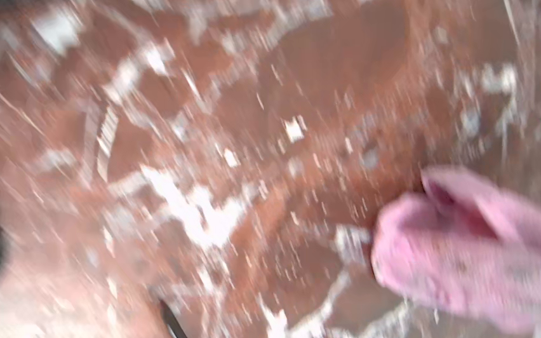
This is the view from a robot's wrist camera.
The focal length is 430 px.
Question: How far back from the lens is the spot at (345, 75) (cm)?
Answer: 31.2 cm.

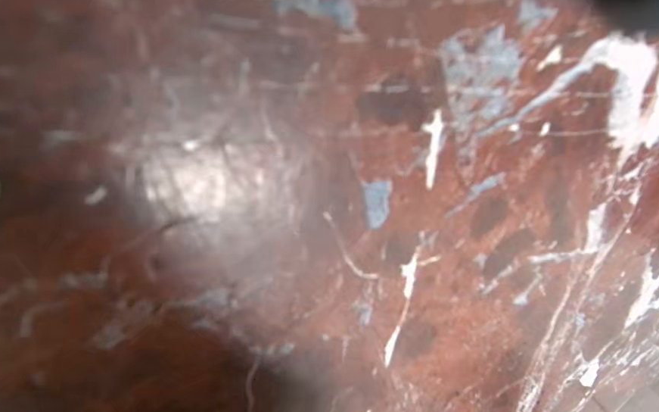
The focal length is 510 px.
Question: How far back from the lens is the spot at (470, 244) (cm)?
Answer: 9.8 cm.

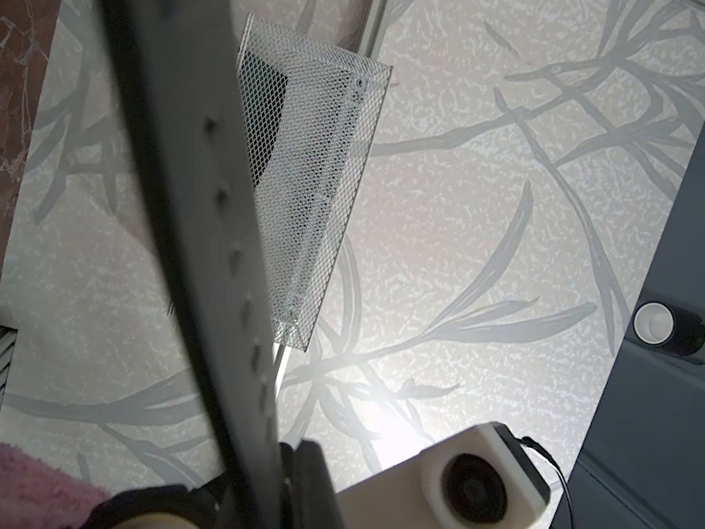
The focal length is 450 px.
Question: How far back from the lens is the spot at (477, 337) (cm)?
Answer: 78.1 cm.

